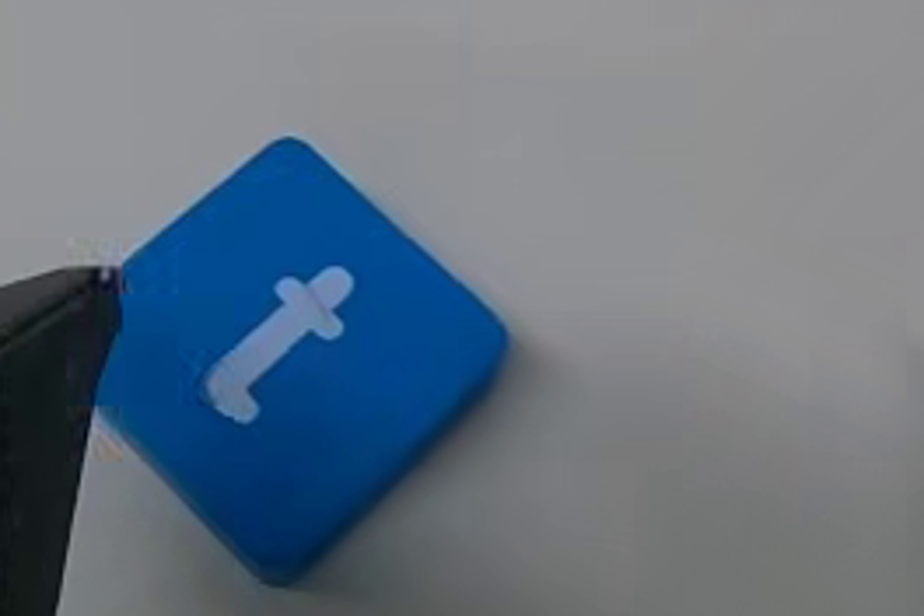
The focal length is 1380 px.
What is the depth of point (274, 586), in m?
0.119
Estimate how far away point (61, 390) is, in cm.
9.1
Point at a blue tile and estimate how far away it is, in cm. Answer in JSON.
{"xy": [299, 348], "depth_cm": 12.6}
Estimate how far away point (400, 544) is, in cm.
12.3
